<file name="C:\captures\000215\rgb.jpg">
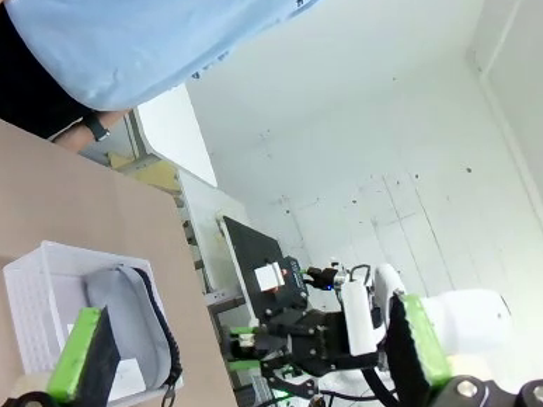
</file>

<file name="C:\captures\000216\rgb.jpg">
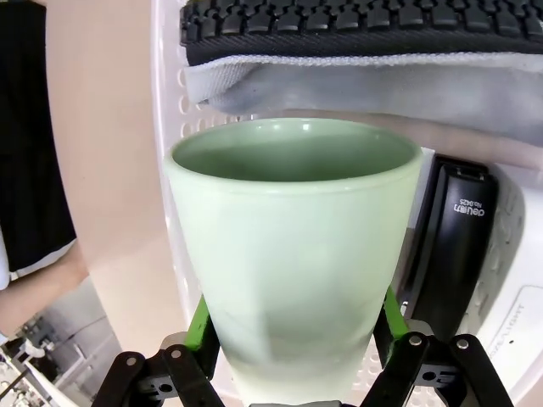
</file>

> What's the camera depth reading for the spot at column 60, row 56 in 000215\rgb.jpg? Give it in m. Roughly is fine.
0.7
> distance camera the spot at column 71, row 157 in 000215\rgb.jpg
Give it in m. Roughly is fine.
0.8
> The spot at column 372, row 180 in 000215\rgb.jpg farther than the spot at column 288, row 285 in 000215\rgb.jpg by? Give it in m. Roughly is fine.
1.0
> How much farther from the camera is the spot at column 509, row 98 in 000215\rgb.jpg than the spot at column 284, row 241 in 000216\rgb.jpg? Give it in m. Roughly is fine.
3.0
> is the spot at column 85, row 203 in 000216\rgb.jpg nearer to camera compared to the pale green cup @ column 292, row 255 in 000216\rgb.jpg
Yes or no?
no
